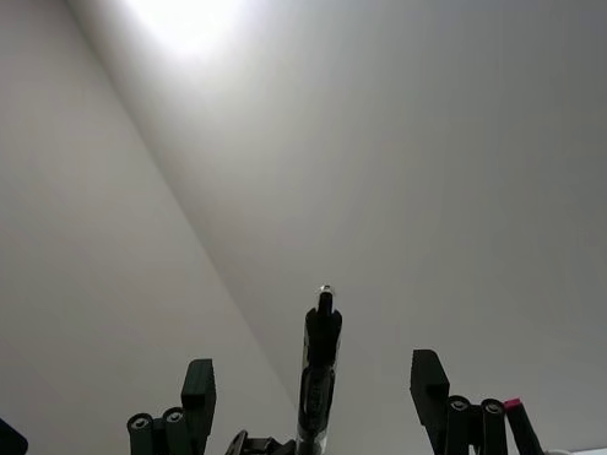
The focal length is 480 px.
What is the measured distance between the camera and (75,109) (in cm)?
97.2

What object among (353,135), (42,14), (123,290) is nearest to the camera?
(353,135)

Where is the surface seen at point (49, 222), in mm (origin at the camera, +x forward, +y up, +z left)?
(866, 9, 459)

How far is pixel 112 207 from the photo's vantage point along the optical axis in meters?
0.946

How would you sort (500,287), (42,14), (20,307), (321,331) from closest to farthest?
(321,331) → (500,287) → (20,307) → (42,14)

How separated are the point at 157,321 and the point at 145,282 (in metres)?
0.079

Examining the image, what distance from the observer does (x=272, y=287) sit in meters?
0.973

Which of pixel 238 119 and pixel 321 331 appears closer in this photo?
pixel 321 331

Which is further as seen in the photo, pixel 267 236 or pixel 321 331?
pixel 267 236

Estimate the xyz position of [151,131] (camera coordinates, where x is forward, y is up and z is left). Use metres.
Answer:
(1.105, 0.220, 0.350)

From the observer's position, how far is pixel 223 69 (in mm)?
830

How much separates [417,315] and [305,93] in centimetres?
36.5

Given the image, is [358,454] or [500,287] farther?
[358,454]

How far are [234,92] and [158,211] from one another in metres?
0.319

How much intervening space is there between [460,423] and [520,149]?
0.440 meters

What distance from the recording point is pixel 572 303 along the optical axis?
53.0 centimetres

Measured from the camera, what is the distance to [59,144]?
0.927 m

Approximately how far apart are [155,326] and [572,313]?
69.4 centimetres

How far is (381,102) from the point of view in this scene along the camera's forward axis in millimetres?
626

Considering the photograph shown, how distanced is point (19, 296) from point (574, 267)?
814 mm

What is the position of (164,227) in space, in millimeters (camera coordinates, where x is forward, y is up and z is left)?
(996, 0, 286)

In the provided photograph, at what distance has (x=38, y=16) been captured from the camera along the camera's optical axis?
39.32 inches

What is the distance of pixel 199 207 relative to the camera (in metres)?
1.078
